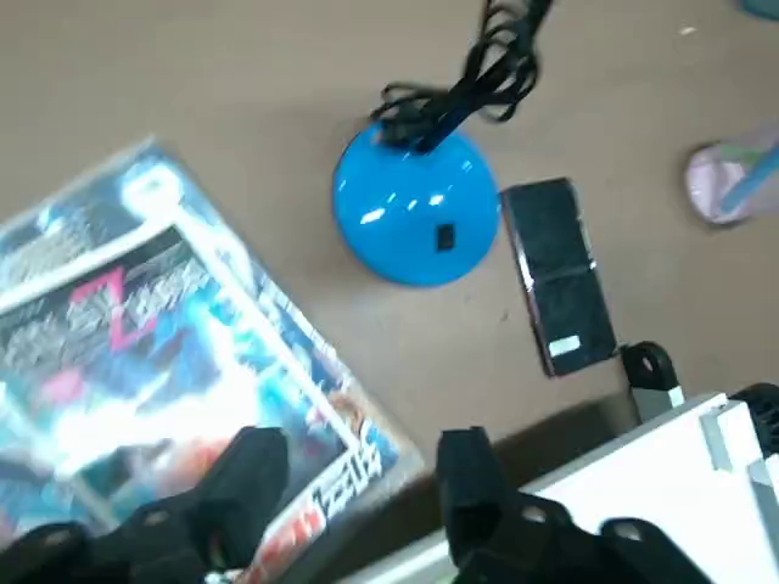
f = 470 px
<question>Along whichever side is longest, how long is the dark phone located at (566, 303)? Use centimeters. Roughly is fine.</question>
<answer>About 17 cm, I think.</answer>
